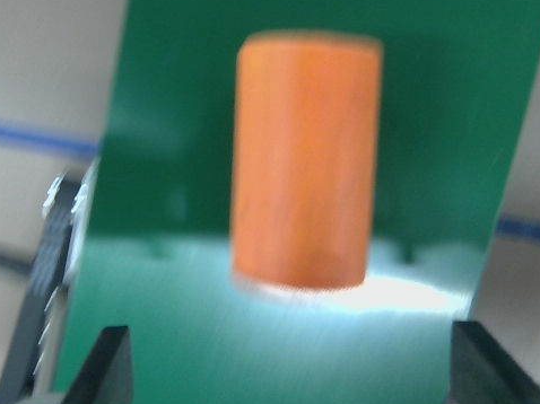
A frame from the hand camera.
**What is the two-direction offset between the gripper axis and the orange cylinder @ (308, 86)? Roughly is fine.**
It's 1 centimeter right and 8 centimeters up in the gripper's frame.

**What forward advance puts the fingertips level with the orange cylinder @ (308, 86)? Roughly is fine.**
2 centimeters more.

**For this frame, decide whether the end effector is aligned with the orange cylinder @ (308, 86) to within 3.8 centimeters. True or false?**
False.

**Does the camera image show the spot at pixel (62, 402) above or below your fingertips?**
In the camera image, the spot at pixel (62, 402) is below the fingertips.

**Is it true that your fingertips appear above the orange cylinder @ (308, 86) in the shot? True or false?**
False.

